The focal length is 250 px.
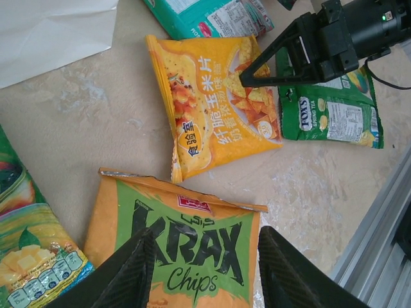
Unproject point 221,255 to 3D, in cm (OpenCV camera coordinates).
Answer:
(1.5, 8.3, 20.0)

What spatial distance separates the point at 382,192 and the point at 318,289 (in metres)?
0.389

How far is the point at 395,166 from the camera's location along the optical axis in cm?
39.3

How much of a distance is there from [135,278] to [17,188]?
13.1 centimetres

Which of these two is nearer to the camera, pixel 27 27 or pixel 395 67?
pixel 27 27

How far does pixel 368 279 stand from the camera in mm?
310

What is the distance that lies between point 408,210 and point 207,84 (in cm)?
37.0

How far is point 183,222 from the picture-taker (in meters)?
0.196

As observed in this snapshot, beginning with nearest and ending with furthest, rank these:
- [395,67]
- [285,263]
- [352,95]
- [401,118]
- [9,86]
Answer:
[285,263] → [9,86] → [352,95] → [401,118] → [395,67]

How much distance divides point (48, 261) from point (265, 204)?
20.1 centimetres

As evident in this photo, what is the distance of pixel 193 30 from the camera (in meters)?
0.256

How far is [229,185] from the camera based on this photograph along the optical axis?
0.258 metres

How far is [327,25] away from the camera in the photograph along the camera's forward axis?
219 millimetres

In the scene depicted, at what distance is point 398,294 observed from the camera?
0.324 metres

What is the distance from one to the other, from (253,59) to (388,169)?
28.3cm

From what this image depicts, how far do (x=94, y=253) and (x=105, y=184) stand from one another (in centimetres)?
5.1

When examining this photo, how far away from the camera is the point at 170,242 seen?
0.621 ft

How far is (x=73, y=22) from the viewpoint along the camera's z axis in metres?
0.177

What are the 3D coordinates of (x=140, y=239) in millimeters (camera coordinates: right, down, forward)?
(-21, 30, 85)

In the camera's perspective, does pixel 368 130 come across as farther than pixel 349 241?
Yes

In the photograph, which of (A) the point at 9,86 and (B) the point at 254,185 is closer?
(A) the point at 9,86

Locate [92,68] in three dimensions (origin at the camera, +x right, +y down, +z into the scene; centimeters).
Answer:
(-10.1, -7.6, 22.7)

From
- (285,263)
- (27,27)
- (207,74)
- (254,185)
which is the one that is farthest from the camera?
(254,185)
